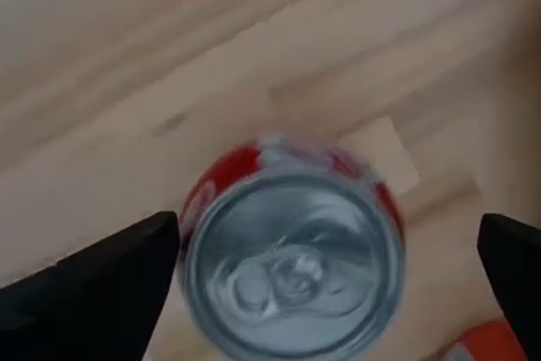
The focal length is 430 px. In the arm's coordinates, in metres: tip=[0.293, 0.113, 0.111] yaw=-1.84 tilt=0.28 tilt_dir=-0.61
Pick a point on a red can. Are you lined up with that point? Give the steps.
Red can: pixel (295, 259)
Spot straight below the gripper: (333, 235)
Offset right in the image ≈ -0.010 m
Offset up in the image ≈ -0.005 m
Image right, in the arm's axes = (cos(yaw), sin(yaw)) = (cos(-1.84), sin(-1.84)) = (-0.266, -0.964)
Image up, in the arm's axes = (-sin(yaw), cos(yaw)) = (0.964, -0.266)
Move = offset right · image right + offset up · image up = -0.010 · (-0.266, -0.964) + (-0.005) · (0.964, -0.266) = (-0.002, 0.011) m
Goal = tip + move = (0.293, 0.113) + (-0.002, 0.011) = (0.291, 0.124) m
Distance to move = √((-0.002)² + 0.011²) = 0.011 m
Lined up (within 0.02 m)? 0.011 < 0.02, so yes
